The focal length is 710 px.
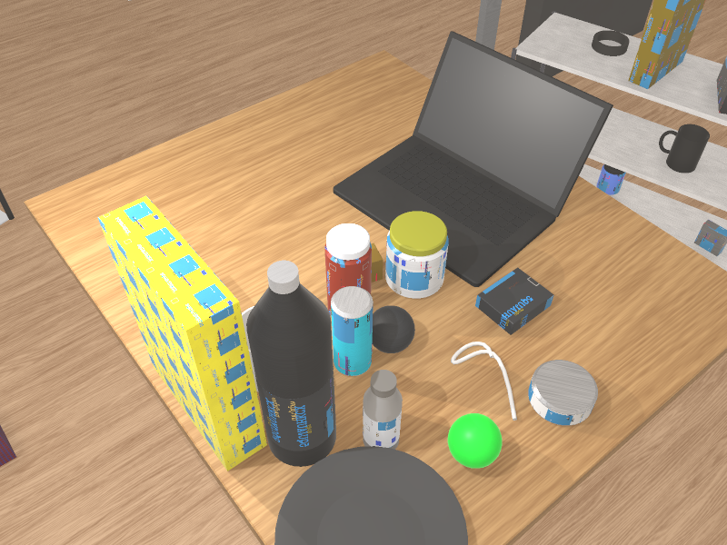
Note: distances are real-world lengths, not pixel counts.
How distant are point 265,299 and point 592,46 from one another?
1.563m

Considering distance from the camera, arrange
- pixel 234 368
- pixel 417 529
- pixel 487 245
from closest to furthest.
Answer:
pixel 234 368 → pixel 417 529 → pixel 487 245

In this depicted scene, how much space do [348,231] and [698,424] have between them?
145.8 centimetres

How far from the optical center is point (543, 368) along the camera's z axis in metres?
0.938

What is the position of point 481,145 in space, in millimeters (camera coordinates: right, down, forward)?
(206, -222, 1235)

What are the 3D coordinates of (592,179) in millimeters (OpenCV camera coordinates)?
(736, -300, 2275)

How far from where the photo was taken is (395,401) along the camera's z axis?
820 millimetres

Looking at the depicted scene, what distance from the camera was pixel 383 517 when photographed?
831mm

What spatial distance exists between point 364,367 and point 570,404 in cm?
27.1

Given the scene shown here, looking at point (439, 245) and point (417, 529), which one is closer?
point (417, 529)

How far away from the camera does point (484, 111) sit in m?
1.218

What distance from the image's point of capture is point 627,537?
1.737 metres

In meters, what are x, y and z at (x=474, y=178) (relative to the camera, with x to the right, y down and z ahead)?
(0.194, -0.164, 1.234)

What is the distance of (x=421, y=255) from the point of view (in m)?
0.994

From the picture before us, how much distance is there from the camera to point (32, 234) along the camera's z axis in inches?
96.20

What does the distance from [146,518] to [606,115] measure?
1424 mm

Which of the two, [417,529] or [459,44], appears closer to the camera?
[417,529]

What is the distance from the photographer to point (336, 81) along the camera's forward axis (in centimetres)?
146.3

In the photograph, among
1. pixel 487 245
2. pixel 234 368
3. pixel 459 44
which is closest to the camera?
pixel 234 368

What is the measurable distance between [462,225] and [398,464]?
0.443 meters

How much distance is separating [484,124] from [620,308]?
0.393m

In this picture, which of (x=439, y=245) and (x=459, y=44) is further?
(x=459, y=44)

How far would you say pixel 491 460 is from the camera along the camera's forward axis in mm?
846
